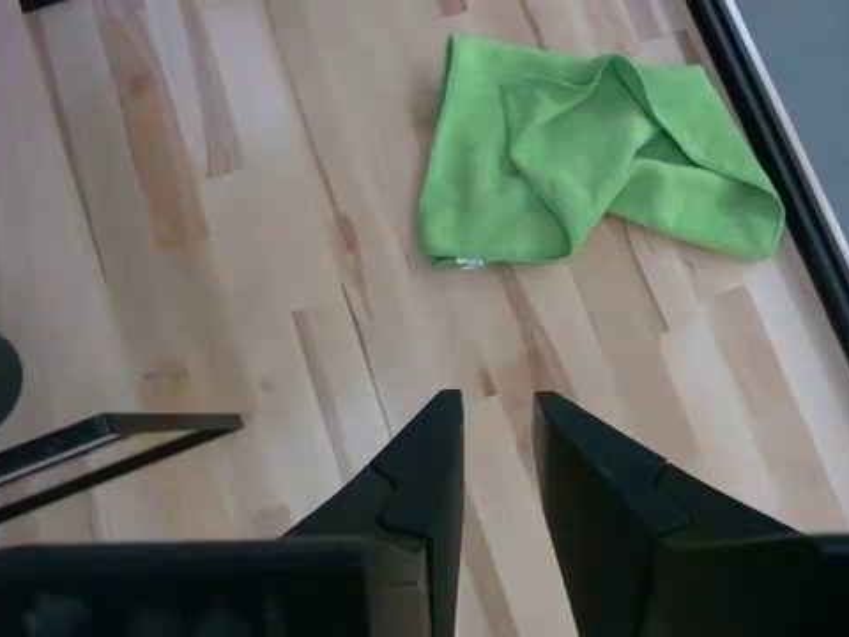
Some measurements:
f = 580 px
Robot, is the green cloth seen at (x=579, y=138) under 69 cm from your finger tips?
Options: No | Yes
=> Yes
